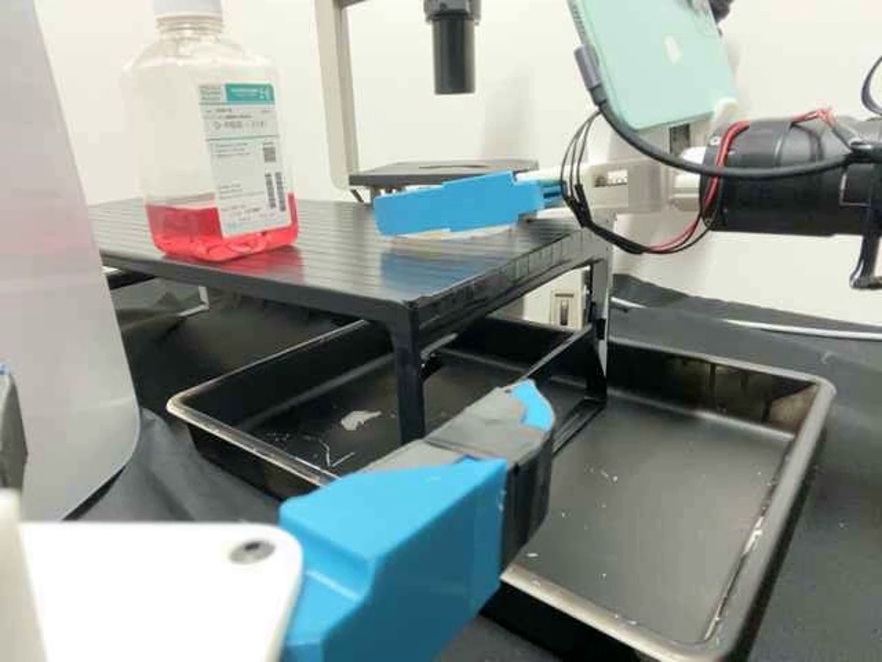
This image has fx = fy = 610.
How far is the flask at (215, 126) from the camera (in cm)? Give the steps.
Actual size ≈ 9.3 cm
Endpoints: (128, 139), (280, 117)
Size in the image = √((280 - 128)² + (139 - 117)²) = 154 px
Depth = focal length × actual size / size in the image = 610 × 9.3 / 154 = 36.8 cm
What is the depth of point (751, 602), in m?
0.24
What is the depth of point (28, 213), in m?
0.34
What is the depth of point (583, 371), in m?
0.51
